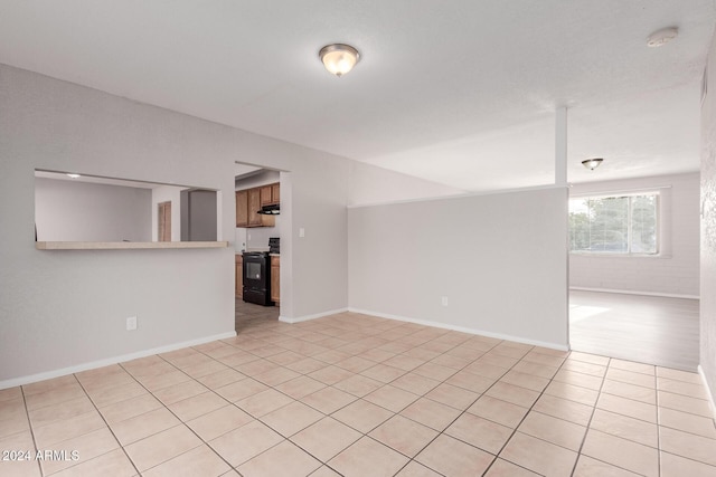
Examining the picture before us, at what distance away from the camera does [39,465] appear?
169 cm

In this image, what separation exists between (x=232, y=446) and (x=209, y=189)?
2874 millimetres

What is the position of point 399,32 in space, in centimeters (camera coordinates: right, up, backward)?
(29, 140, -226)

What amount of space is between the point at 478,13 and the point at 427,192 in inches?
242

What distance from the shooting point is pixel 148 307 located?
336 cm

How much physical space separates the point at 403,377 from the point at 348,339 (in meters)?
1.21

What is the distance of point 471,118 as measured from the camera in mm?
3912

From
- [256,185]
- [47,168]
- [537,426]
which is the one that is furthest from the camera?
[256,185]

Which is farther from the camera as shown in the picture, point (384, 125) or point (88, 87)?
point (384, 125)

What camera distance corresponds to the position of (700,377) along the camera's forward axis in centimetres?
274

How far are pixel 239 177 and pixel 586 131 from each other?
5871mm

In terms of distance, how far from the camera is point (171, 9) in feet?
6.66

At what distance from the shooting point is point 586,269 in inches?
307

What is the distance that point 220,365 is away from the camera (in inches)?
120

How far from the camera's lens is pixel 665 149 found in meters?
5.05

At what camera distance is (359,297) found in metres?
5.35

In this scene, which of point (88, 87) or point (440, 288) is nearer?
point (88, 87)

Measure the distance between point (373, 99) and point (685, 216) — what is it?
23.9 feet

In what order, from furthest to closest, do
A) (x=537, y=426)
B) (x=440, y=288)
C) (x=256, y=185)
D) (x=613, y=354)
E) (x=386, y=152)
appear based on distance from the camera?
1. (x=256, y=185)
2. (x=386, y=152)
3. (x=440, y=288)
4. (x=613, y=354)
5. (x=537, y=426)

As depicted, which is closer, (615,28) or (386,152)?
(615,28)

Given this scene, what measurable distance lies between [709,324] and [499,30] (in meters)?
2.49

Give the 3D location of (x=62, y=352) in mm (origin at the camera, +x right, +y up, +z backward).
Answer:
(-2544, -981, -2855)

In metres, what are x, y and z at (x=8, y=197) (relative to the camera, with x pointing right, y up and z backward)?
(-2.77, 0.33, -2.63)
